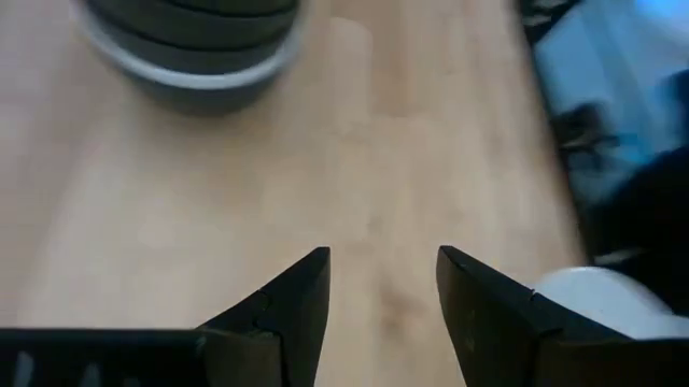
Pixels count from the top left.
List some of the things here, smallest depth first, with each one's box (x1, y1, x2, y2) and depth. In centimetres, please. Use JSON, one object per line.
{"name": "dark gray bowl", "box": [79, 0, 297, 51], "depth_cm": 19.9}
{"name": "dark gray bowl", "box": [76, 4, 303, 114], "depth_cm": 23.8}
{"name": "white round object", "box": [75, 5, 303, 90], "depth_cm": 25.1}
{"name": "white round object", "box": [535, 267, 689, 340], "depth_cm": 27.9}

